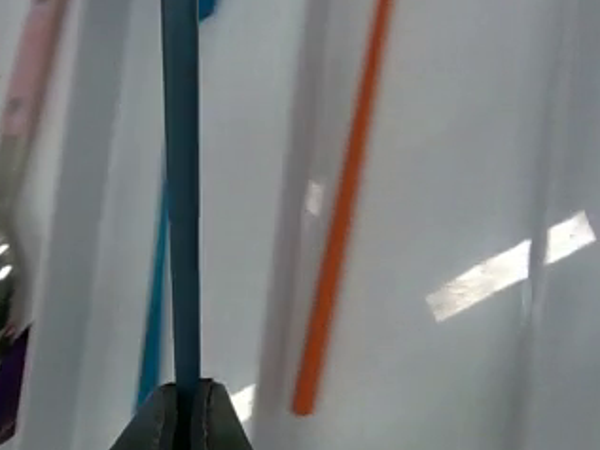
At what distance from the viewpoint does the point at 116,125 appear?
0.30 metres

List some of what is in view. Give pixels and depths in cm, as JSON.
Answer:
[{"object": "purple spoon", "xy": [0, 399], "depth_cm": 26.9}, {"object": "pink-handled spoon", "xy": [25, 93], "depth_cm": 29.9}]

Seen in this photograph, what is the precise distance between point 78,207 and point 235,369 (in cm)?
9.1

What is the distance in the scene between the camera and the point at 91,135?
0.30m

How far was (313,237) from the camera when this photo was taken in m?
0.27

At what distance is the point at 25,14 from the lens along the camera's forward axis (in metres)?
0.32

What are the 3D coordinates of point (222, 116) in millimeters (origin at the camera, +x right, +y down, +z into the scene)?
(-30, -41, 286)

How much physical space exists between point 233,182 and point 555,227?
0.367ft

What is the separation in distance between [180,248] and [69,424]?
17.0 centimetres

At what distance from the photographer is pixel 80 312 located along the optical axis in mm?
283

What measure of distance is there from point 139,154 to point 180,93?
0.17 m

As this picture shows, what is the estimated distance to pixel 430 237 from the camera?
26.2cm

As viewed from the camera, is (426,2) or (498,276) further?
(426,2)

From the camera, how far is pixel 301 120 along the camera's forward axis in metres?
0.28

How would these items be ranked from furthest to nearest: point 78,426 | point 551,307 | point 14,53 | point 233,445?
point 14,53 > point 78,426 > point 551,307 > point 233,445

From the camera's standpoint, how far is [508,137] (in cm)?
26.3

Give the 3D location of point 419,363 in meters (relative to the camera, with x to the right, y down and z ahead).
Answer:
(0.040, 0.047, 0.255)

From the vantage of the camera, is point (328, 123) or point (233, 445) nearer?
point (233, 445)
